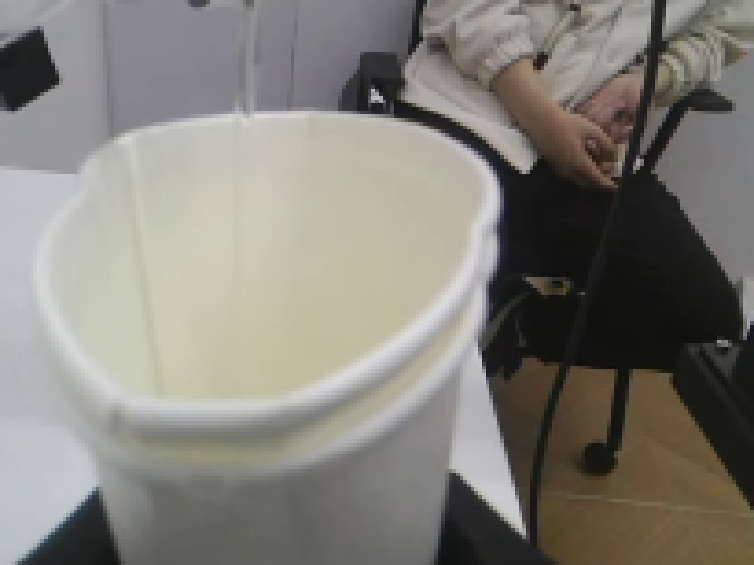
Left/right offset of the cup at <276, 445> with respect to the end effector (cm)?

0.2cm to the left

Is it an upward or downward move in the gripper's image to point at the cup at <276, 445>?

up

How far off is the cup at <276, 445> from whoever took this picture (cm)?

7.2cm

